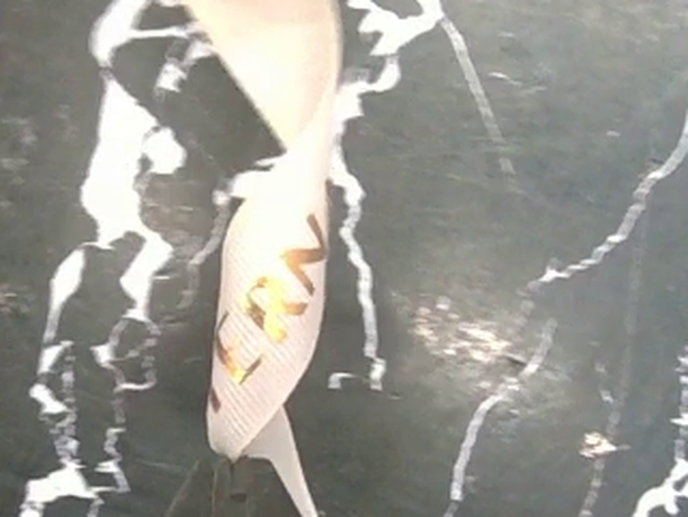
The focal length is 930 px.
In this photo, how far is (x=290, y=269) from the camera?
0.158 meters

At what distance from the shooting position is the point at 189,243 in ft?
0.606

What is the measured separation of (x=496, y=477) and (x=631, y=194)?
0.065 metres

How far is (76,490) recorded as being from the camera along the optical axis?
19.9 cm

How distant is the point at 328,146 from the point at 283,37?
0.069ft

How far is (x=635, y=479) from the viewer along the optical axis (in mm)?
202

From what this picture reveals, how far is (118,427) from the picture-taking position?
7.67 inches

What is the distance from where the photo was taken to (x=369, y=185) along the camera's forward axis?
18.3 cm

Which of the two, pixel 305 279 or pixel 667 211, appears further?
pixel 667 211

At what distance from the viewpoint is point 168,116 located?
17.8 cm

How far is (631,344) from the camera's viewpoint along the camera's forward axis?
193 millimetres

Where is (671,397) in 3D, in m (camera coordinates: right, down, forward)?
(0.067, 0.029, 0.197)

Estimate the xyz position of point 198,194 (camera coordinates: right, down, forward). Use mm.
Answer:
(-29, -12, 182)

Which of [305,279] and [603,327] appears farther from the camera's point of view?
[603,327]

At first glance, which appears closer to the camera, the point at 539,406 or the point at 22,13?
the point at 22,13

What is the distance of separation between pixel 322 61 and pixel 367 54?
0.010m

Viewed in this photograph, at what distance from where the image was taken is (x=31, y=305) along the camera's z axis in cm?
18.7

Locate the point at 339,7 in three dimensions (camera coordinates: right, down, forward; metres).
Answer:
(-0.001, -0.045, 0.174)

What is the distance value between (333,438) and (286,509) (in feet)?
0.278

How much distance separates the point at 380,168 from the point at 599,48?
4.4 cm

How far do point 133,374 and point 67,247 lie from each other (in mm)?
30
